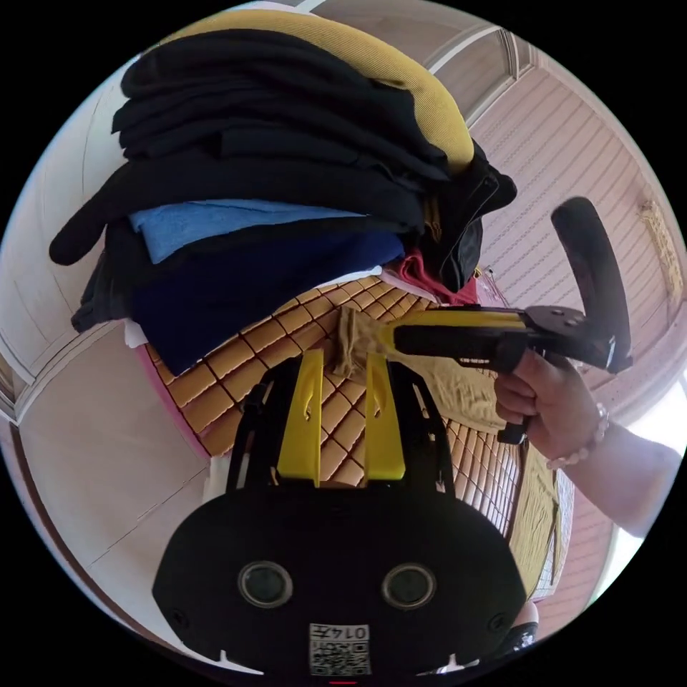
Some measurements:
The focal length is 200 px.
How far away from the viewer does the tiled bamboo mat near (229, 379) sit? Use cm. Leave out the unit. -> 15.8
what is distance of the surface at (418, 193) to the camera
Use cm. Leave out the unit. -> 18.4
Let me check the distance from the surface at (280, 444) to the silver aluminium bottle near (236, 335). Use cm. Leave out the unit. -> not visible
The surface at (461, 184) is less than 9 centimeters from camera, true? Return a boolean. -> false
